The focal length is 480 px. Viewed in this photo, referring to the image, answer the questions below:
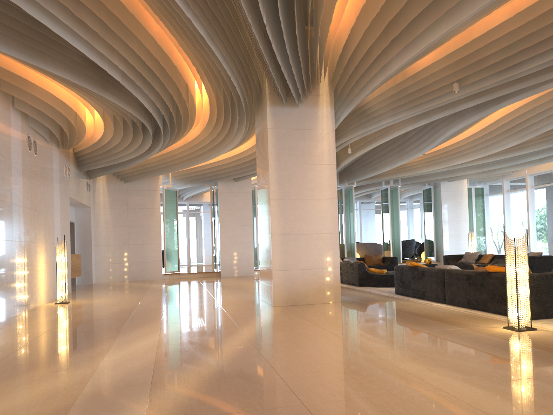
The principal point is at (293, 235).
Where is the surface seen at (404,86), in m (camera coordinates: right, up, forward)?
(2.01, 2.69, 8.66)

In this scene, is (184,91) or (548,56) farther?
(184,91)

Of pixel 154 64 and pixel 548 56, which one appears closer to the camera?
pixel 548 56

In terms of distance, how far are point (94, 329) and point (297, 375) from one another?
3.84m

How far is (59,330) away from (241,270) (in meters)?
11.4

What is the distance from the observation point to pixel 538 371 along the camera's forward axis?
3.73 metres

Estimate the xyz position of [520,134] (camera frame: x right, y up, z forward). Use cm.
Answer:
(567, 251, 1194)

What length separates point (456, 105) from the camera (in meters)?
9.07

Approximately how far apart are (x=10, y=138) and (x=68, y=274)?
17.0 feet

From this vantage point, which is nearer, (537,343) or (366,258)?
(537,343)

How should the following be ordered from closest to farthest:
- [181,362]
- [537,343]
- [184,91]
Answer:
[181,362]
[537,343]
[184,91]

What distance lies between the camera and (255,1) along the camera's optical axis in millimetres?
5370

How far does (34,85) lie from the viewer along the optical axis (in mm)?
8399

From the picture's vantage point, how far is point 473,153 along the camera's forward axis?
14.3m

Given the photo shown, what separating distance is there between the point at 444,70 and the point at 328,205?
2.96 m

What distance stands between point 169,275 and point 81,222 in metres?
3.51

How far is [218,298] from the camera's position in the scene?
10.1 m

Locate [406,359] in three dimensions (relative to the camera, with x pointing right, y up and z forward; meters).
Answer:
(1.01, -1.11, 4.28)

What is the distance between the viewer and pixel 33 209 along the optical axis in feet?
31.5

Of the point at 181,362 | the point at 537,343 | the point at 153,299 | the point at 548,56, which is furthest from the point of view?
the point at 153,299

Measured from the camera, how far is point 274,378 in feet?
12.4

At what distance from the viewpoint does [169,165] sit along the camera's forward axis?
1496 centimetres

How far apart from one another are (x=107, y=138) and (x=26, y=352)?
8.12m
